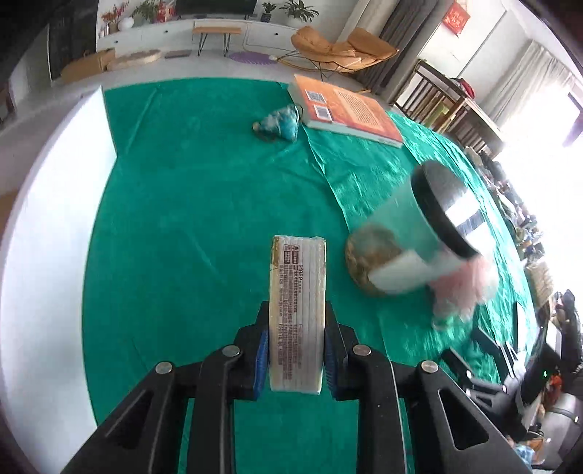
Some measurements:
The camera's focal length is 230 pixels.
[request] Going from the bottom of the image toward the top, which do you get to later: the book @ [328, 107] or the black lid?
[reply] The book
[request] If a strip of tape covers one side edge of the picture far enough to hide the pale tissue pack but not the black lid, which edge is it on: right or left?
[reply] Left
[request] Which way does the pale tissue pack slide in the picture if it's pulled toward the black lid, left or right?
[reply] Right
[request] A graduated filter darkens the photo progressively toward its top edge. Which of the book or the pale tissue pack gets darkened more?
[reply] The book
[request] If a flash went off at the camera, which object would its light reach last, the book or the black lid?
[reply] The book
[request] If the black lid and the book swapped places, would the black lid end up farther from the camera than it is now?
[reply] Yes
